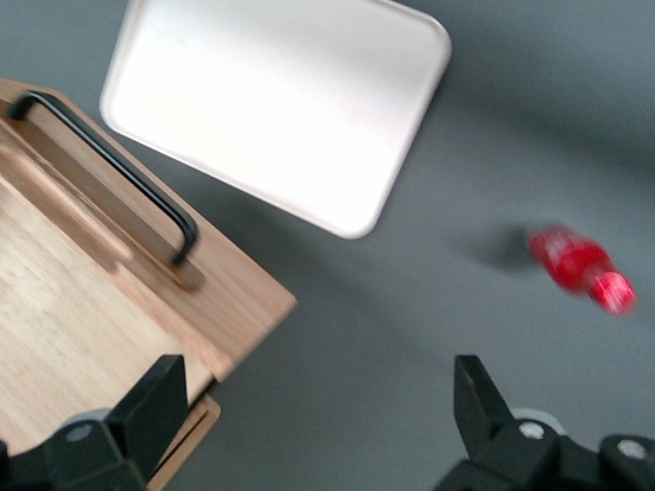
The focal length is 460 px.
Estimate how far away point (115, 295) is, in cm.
38.2
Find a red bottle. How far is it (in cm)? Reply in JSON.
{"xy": [577, 262], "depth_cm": 40.6}
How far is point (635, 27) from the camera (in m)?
0.479
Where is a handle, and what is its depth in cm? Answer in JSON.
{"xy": [20, 108], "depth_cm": 32.2}
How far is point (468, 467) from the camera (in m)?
0.079
